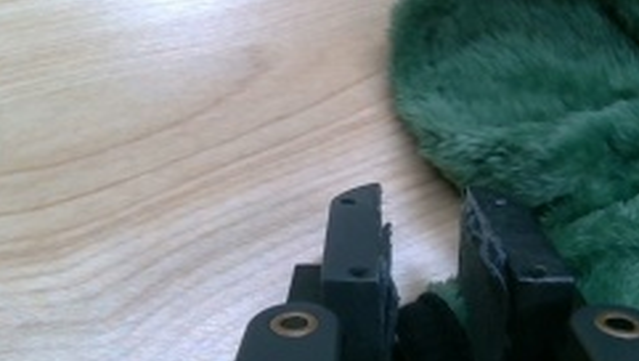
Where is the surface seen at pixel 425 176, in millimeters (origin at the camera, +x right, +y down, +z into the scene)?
(22, -1, 116)

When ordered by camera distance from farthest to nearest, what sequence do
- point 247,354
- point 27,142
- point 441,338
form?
point 27,142 → point 441,338 → point 247,354

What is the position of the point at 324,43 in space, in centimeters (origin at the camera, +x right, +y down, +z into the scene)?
(0.2, -3.2, 13.9)

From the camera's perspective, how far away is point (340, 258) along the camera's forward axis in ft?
0.257

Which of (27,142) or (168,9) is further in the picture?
(168,9)

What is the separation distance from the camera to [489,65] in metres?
0.119

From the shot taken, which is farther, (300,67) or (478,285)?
(300,67)

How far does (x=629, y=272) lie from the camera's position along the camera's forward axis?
3.60 inches

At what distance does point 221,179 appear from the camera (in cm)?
11.7

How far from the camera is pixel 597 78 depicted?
12.4cm

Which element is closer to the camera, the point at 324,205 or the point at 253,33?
the point at 324,205

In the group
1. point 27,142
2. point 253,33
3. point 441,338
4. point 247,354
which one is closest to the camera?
point 247,354

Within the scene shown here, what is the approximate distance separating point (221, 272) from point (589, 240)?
0.066 metres

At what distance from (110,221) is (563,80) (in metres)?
0.095

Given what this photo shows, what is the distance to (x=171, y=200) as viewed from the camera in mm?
113

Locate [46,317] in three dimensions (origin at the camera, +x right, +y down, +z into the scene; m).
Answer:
(-0.046, 0.023, 0.099)

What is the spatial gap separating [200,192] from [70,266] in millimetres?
27

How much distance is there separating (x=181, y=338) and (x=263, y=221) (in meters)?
0.027

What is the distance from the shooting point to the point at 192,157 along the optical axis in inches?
4.67

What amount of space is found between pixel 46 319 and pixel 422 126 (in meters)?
0.076

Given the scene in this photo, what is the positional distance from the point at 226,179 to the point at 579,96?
0.246 feet

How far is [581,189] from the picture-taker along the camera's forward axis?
0.100 metres

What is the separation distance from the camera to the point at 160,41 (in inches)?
5.23
